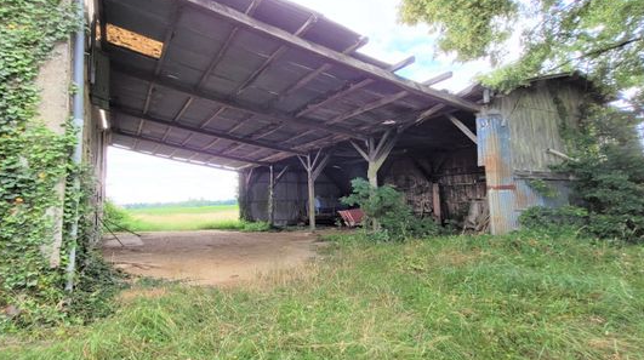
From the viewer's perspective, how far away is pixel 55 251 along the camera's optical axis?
2331 millimetres

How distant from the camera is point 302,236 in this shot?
387 inches

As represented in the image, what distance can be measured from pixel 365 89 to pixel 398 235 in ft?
11.2

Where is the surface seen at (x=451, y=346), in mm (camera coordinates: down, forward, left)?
(1191, 2275, -894)

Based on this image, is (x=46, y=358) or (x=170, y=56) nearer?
(x=46, y=358)

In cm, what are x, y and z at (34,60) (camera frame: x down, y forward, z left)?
(-110, 239, 264)

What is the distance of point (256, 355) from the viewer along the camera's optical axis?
74.7 inches

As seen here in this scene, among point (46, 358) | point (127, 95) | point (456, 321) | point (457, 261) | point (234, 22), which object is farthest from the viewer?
point (127, 95)

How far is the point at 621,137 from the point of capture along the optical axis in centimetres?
747

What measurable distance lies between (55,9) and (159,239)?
7.90 meters

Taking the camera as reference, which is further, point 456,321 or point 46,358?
point 456,321

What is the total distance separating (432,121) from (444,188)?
4162 mm

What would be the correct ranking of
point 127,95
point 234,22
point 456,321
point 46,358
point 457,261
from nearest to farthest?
1. point 46,358
2. point 456,321
3. point 234,22
4. point 457,261
5. point 127,95

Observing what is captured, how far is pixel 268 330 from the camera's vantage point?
225cm

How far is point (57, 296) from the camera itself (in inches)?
90.3

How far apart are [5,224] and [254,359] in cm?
232

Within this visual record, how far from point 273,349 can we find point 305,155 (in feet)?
34.7

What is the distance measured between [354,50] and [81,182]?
417 centimetres

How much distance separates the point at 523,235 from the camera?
6.02m

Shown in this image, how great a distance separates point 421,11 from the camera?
22.1 ft

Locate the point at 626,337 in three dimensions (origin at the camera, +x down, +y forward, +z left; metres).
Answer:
(1.07, 2.30, -2.01)

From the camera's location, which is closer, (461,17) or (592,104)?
(461,17)

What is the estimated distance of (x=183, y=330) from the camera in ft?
7.19
